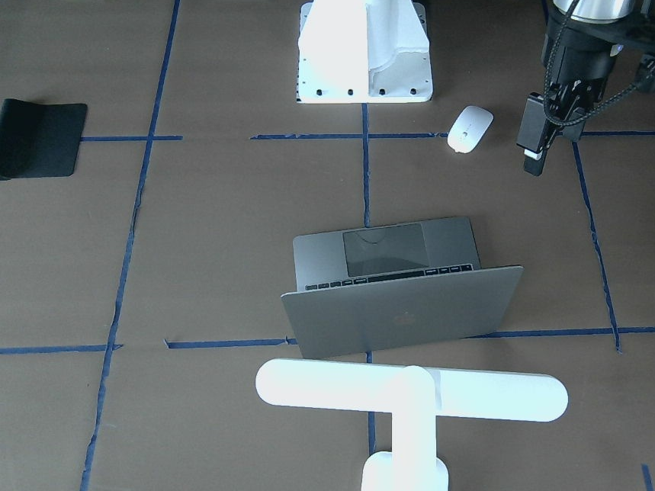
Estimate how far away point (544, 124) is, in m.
0.530
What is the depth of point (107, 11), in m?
1.098
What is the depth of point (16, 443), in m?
0.751
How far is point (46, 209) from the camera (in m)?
0.902
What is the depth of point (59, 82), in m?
1.016
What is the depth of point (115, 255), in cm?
87.8
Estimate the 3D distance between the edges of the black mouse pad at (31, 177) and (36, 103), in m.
0.156
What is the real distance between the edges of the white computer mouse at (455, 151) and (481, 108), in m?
0.111
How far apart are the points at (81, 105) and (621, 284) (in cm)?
104.4
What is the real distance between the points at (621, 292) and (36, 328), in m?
0.943
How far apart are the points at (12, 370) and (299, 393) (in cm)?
59.8
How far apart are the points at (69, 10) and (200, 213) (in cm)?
58.5
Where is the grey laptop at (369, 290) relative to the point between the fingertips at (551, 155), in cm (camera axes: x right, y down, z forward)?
-22.0, 16.2, 2.1
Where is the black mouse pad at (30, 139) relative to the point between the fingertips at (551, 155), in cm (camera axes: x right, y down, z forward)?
-85.9, -10.3, 32.8
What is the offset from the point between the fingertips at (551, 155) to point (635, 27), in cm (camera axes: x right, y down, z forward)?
3.7, -8.5, -14.5
